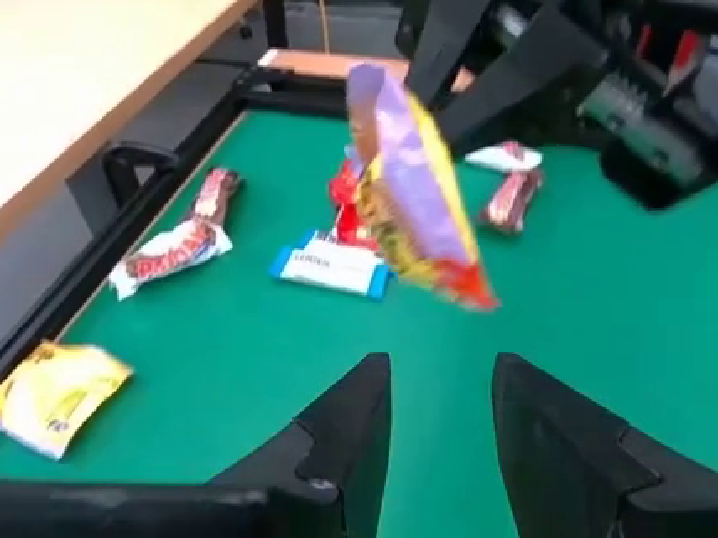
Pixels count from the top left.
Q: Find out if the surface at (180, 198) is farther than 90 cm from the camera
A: no
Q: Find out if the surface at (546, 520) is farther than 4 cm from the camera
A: yes
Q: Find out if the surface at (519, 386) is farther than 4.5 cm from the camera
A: yes
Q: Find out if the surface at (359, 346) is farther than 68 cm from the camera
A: no
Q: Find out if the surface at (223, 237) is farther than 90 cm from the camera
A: no
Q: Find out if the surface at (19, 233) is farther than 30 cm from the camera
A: yes
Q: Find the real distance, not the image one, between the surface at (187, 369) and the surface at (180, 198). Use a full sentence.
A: Measured in 3D, the distance from the surface at (187, 369) to the surface at (180, 198) is 20.5 cm.
